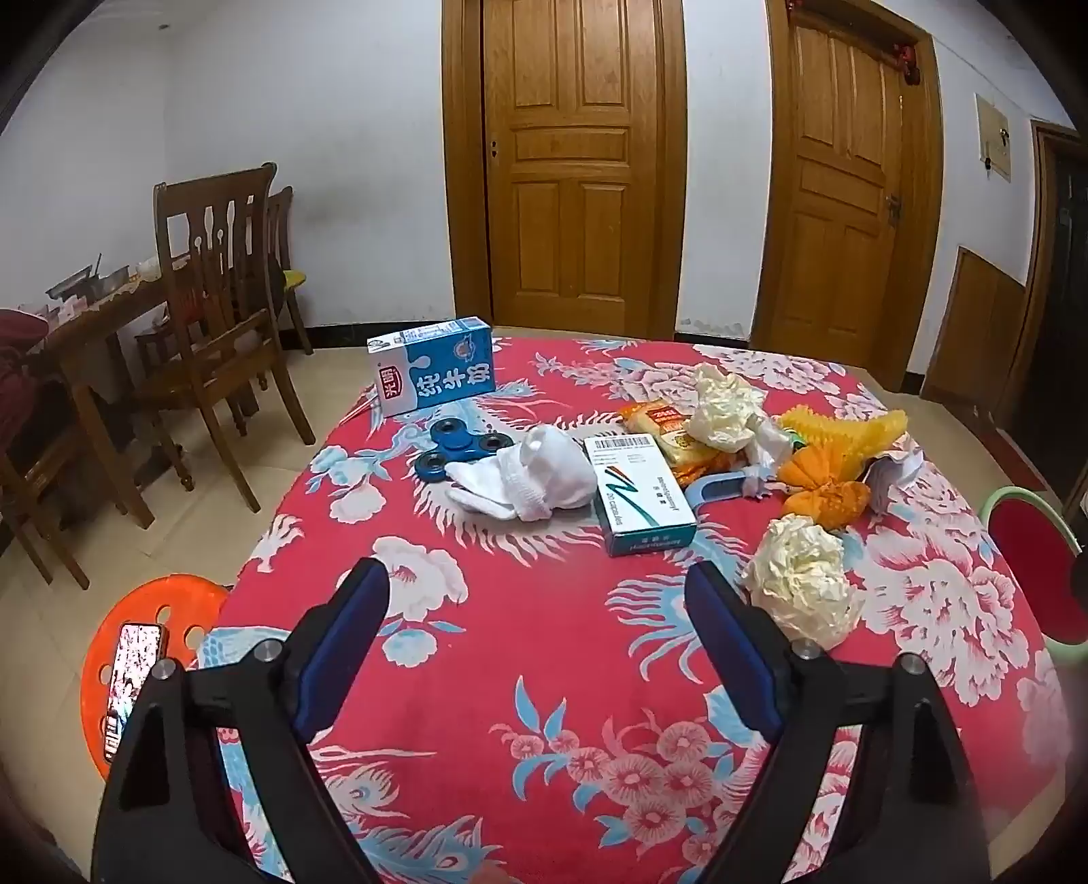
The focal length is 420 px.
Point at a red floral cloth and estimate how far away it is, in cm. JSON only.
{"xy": [517, 640], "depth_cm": 18.4}
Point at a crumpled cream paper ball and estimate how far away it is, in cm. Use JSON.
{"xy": [803, 579], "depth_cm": 15.9}
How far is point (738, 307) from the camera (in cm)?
159.7
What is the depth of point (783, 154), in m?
1.153
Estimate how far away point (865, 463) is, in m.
0.210
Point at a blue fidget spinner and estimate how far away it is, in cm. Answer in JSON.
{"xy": [463, 446], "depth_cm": 29.6}
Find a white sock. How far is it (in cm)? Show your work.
Pixel: (538, 480)
Endpoints: (462, 506), (586, 455)
Apparent size = √((586 − 462)² + (506 − 455)²) = 134 px
Physical size ≈ 7.4 cm
Distance from the camera = focal length × physical size ÷ apparent size = 420 × 7.4 ÷ 134 = 23.2 cm
